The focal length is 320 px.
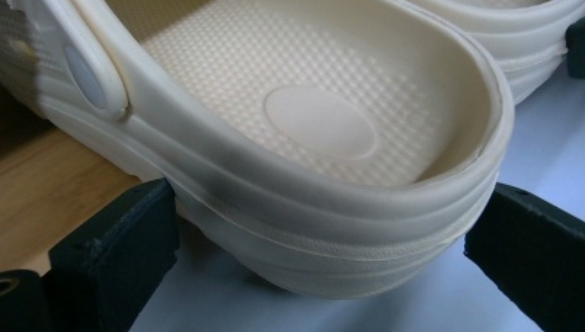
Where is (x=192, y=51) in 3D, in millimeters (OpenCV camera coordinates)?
(-42, -48, 134)

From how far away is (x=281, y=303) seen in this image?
0.11 metres

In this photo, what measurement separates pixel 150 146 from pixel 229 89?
0.173 feet

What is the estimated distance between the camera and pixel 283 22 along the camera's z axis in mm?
144

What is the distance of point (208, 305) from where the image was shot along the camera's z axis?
0.371ft

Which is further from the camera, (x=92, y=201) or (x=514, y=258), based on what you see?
(x=92, y=201)

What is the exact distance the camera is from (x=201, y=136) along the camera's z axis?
0.07 meters

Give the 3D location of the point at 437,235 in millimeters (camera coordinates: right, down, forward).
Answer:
(34, 16, 73)

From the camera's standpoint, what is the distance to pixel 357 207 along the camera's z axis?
6.3cm

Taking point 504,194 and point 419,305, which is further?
point 419,305

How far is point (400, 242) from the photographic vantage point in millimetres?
69

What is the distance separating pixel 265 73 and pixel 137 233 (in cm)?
8.7

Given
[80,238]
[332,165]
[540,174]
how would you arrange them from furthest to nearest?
[540,174]
[332,165]
[80,238]

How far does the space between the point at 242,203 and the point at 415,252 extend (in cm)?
4.1

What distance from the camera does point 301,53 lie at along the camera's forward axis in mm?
140

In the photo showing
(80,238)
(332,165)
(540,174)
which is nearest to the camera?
(80,238)

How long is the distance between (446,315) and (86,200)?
147mm

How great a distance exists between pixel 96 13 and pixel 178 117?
0.03 meters

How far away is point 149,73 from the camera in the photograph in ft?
0.22

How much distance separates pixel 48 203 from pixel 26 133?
1.68 inches

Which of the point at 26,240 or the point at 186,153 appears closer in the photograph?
the point at 186,153

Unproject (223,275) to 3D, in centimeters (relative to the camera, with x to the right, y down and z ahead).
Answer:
(-2.6, 4.1, 11.8)

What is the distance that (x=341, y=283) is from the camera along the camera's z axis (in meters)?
0.08
